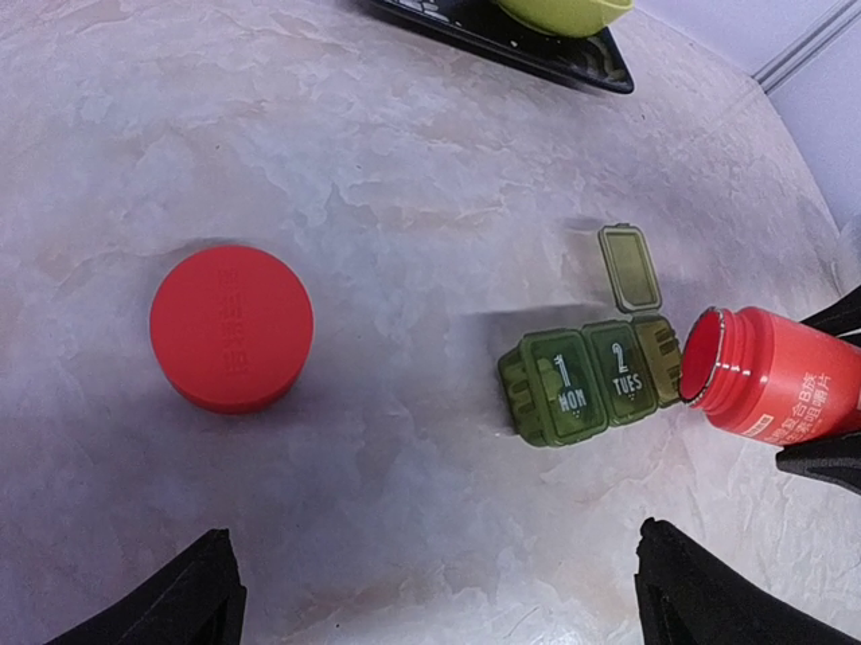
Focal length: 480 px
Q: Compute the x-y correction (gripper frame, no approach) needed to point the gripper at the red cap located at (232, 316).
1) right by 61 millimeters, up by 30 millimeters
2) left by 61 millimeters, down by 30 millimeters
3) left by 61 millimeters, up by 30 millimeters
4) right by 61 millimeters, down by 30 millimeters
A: 3)
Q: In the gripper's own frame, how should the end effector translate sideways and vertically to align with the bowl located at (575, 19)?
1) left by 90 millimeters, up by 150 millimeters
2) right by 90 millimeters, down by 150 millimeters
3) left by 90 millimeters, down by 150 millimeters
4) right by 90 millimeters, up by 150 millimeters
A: 4)
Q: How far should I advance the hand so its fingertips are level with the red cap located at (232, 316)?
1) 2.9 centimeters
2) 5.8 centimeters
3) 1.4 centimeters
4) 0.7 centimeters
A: 2)
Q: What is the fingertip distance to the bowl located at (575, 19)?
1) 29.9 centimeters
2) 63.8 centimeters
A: 1)
